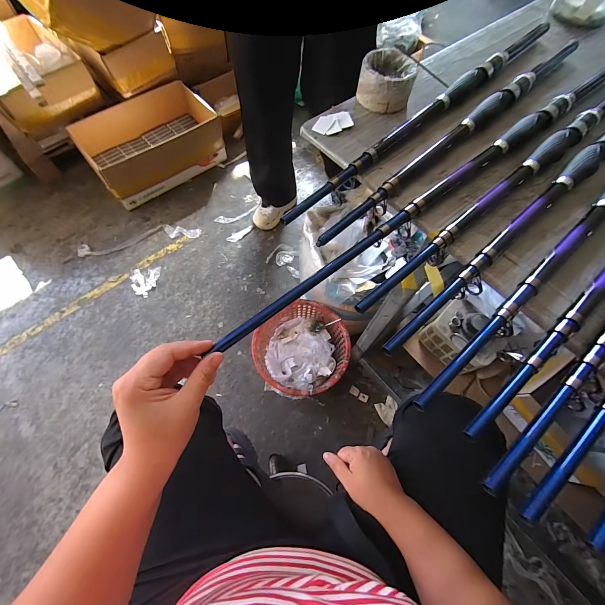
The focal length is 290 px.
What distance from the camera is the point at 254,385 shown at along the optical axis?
104.6 cm

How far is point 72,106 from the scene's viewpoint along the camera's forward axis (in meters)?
1.223

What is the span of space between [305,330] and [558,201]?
690 mm

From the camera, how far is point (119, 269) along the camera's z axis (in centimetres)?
123.4

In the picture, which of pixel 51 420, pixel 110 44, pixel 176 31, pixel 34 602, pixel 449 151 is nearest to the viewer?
pixel 34 602

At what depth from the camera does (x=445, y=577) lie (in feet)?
1.021

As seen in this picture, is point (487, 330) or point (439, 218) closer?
point (487, 330)

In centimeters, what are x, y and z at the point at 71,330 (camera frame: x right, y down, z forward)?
(-89.7, 10.8, 110.5)

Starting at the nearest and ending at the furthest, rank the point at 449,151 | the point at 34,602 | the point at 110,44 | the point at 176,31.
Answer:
the point at 34,602 < the point at 449,151 < the point at 110,44 < the point at 176,31

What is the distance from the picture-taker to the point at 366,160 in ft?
1.287

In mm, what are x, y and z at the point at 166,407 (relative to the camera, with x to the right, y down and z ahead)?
(-110, 86, 233)

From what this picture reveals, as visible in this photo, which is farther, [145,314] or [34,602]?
[145,314]

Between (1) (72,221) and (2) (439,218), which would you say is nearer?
(2) (439,218)

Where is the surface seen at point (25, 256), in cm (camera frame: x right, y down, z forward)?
(-119.3, -19.5, 122.2)

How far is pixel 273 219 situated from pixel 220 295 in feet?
1.418

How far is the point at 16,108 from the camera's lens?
113.3 cm

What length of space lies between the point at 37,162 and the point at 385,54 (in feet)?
5.233

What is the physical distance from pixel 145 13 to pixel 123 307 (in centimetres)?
123.0

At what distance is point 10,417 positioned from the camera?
3.141 ft

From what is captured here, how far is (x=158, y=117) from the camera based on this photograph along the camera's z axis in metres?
1.456

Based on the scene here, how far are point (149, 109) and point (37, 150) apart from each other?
0.526 meters

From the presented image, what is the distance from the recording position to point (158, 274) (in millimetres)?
1226

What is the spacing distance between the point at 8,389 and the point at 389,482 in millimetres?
1313
